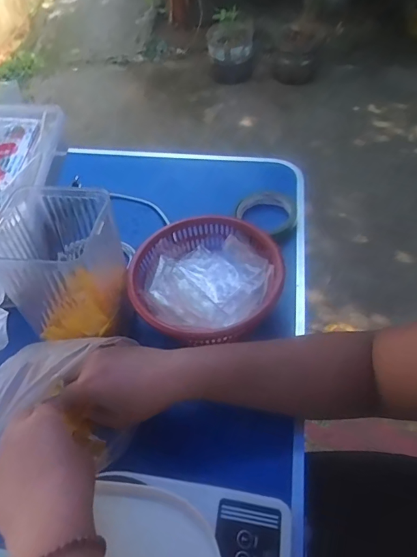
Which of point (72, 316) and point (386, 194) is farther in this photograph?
point (386, 194)

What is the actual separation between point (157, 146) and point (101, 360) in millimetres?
2168

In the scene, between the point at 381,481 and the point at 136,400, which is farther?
the point at 381,481

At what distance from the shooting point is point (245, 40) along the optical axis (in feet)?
7.21

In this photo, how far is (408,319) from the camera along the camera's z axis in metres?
1.24

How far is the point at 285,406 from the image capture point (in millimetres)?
406

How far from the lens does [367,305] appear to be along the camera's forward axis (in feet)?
4.22

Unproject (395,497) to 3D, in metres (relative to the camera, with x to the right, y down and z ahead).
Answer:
(0.202, 0.237, 0.453)

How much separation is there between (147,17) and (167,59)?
1.279 feet

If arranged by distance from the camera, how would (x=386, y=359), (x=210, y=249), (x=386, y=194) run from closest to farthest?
(x=386, y=359)
(x=210, y=249)
(x=386, y=194)

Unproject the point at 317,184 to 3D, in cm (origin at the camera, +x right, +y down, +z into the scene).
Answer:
(42.8, -36.9, 164.2)

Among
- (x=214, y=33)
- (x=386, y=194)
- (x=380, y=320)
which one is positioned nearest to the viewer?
(x=380, y=320)

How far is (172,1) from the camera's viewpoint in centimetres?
224.2

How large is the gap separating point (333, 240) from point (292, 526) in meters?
1.21

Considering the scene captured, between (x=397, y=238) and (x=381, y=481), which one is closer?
(x=381, y=481)

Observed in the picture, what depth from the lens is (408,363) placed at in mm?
379

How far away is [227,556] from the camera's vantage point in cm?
34.5

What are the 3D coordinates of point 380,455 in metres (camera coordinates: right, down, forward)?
(0.215, 0.221, 0.522)

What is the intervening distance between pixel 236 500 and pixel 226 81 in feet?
7.05

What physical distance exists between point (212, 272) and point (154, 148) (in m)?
2.05

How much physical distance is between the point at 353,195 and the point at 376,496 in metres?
1.32

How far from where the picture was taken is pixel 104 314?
46.5cm

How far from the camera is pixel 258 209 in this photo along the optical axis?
625mm
